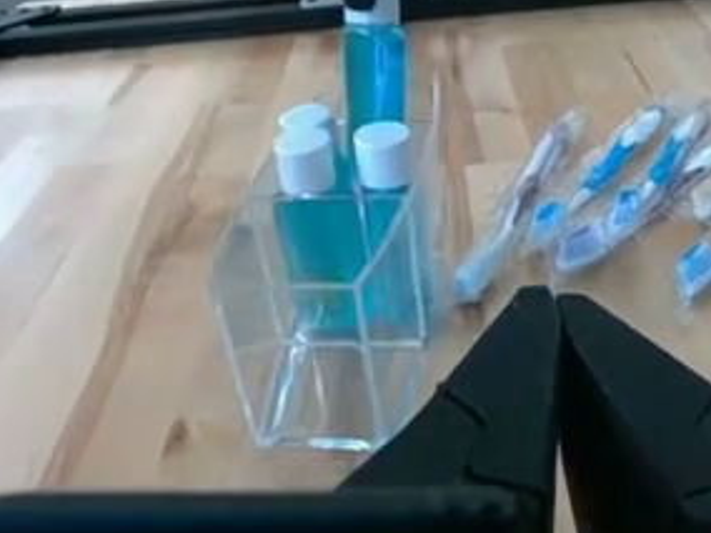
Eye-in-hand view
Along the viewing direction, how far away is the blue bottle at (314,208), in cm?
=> 31.0 centimetres
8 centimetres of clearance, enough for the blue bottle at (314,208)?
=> Yes
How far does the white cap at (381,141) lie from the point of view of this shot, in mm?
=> 306 millimetres
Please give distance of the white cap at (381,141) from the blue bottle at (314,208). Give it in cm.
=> 3.7 centimetres
